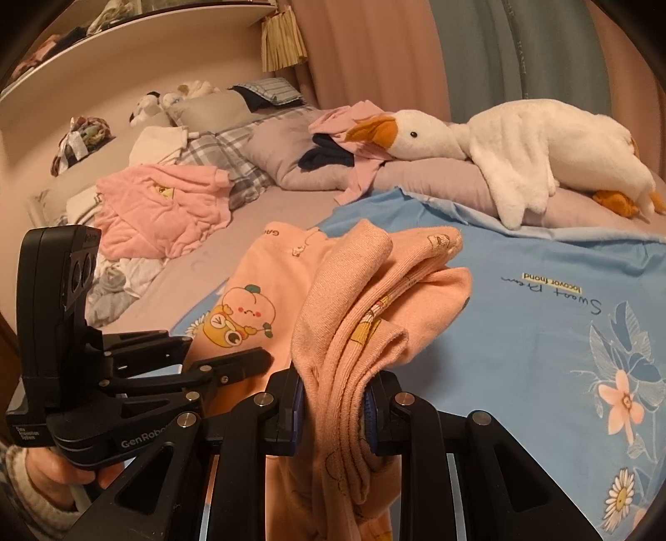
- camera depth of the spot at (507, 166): 37.6 cm
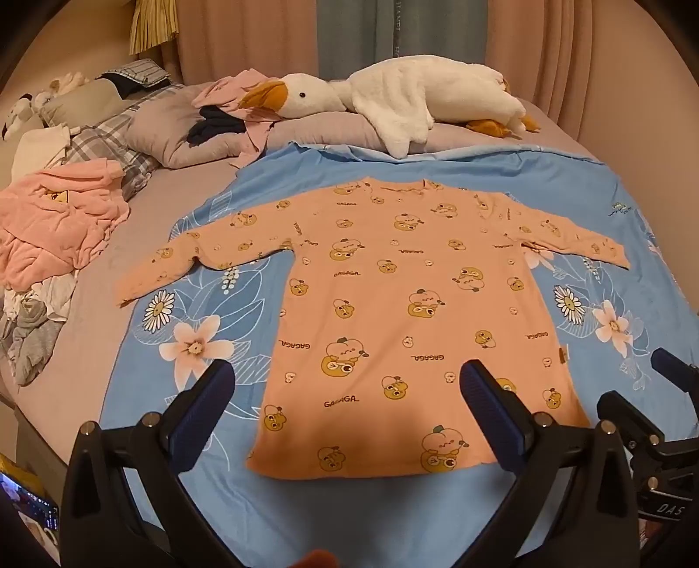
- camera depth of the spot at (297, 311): 30.9 cm
